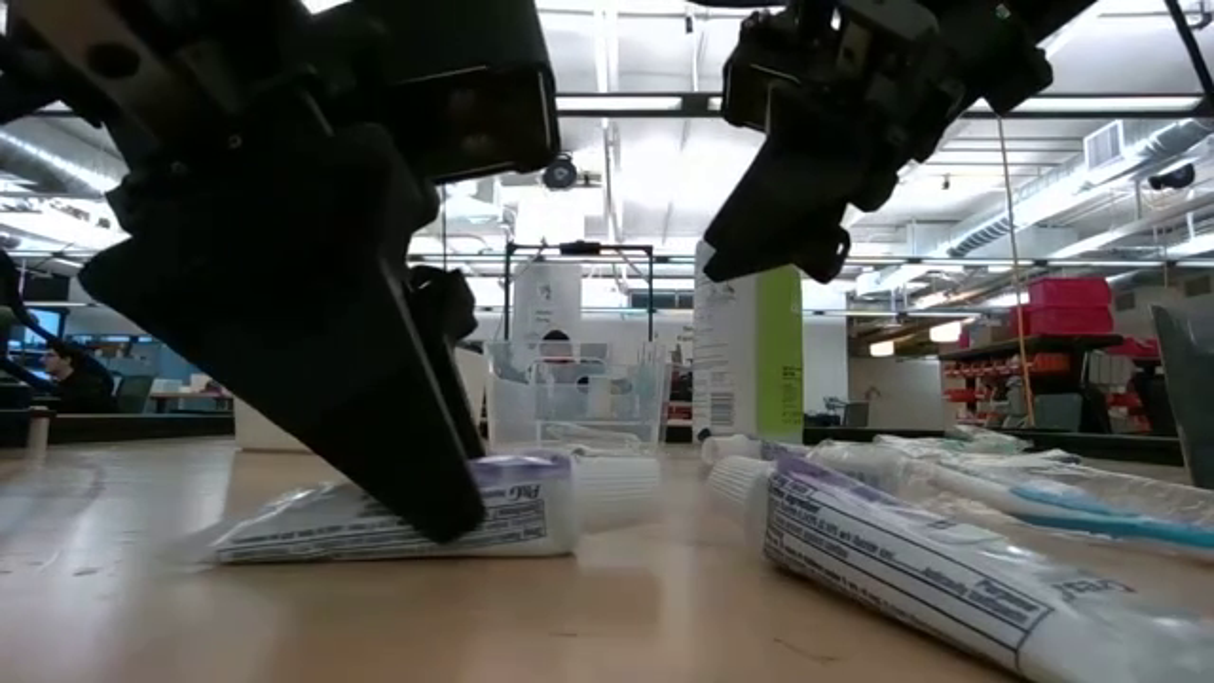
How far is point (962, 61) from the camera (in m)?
0.31
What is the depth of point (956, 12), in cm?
31.6
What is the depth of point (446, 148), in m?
0.18
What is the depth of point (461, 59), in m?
0.15
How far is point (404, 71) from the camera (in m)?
0.15
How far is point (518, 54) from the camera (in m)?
0.15
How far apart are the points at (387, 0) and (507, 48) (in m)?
0.03
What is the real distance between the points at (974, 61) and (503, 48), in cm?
27.2
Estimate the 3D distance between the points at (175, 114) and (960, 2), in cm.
36.1
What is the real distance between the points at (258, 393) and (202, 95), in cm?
5.6
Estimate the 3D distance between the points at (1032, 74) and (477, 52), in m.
0.32
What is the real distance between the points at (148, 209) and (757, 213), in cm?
23.4
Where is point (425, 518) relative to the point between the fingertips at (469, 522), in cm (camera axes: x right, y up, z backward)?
-0.5, 0.6, 1.8
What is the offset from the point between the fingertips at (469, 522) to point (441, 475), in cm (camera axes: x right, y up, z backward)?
-0.2, 1.5, 1.7
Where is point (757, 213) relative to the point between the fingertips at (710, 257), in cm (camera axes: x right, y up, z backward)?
1.8, 1.7, 2.1
